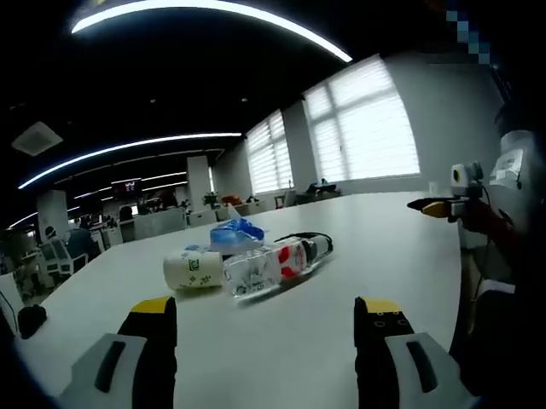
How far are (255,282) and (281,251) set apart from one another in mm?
57

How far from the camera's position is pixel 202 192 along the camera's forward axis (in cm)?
512.9

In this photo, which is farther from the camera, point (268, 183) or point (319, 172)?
point (268, 183)

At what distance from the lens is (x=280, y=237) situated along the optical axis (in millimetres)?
544

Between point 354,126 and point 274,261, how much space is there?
2.725 metres

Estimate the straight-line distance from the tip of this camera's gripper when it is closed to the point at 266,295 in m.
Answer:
0.124

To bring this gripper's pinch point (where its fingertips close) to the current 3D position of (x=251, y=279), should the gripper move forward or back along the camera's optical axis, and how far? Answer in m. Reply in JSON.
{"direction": "forward", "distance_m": 0.100}

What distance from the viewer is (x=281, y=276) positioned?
24.3 cm

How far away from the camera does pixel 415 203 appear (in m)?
0.314

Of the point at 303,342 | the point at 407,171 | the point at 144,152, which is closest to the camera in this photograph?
the point at 303,342

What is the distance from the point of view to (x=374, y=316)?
0.240ft

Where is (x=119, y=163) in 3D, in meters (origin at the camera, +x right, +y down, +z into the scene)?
(-4.511, -1.561, 3.846)

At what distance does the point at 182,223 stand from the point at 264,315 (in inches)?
61.82

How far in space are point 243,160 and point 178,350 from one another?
5604mm

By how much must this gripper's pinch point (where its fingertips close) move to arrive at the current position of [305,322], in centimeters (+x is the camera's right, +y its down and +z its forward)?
(3.9, 6.1, 3.8)

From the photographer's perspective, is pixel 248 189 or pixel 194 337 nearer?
pixel 194 337

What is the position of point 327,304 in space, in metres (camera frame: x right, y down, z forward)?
(0.066, 0.104, 0.186)

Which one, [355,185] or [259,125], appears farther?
[259,125]

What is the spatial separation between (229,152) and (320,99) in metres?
3.726

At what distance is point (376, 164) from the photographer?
6.892ft

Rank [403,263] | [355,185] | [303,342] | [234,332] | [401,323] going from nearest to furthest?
[401,323] < [303,342] < [234,332] < [403,263] < [355,185]

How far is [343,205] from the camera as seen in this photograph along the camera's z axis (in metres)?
1.006

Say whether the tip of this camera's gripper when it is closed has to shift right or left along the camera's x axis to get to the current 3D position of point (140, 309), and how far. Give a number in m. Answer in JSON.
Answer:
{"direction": "left", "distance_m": 0.070}

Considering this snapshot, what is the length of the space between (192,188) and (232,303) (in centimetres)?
534.3

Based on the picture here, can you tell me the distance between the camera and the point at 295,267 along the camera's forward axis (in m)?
0.253

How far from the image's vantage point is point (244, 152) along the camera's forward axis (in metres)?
5.289

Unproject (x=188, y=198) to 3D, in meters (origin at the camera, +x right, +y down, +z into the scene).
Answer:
(-2.558, -0.533, 5.197)
